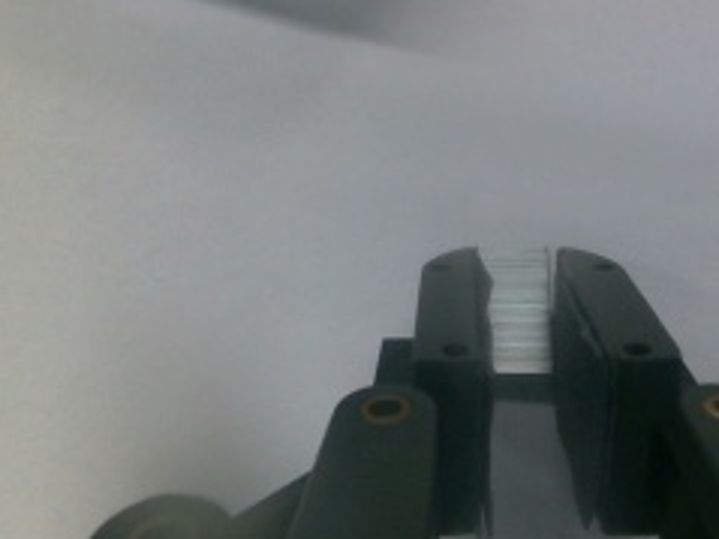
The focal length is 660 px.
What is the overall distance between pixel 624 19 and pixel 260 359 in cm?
11.4

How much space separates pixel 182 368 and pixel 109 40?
93 millimetres

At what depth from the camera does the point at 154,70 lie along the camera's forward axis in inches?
6.33

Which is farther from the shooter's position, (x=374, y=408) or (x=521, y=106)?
(x=521, y=106)

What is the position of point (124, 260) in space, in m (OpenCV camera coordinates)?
(-0.044, -0.002, 0.134)

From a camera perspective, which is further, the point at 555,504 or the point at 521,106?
the point at 521,106

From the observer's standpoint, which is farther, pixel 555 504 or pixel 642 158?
pixel 642 158

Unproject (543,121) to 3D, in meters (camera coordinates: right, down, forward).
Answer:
(0.039, -0.032, 0.136)

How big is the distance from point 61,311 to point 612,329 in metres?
0.10

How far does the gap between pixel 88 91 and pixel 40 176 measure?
0.081ft

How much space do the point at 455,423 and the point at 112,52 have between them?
0.14 metres

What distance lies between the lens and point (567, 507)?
9.7cm

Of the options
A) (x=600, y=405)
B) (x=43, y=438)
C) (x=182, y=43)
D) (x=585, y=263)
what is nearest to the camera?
(x=600, y=405)

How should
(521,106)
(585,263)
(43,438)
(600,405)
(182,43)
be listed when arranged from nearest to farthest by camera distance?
(600,405) < (585,263) < (43,438) < (521,106) < (182,43)

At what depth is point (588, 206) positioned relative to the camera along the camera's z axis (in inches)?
4.85

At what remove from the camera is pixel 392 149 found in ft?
0.45

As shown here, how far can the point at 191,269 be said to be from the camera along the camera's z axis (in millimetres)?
130

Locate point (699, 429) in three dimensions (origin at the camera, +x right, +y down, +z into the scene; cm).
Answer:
(3.3, 1.6, 6.0)

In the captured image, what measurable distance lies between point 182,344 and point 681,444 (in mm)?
88

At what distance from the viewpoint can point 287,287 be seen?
125 millimetres

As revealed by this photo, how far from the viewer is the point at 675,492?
0.07 m

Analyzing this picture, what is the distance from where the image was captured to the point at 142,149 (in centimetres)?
14.8

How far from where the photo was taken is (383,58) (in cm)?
15.2
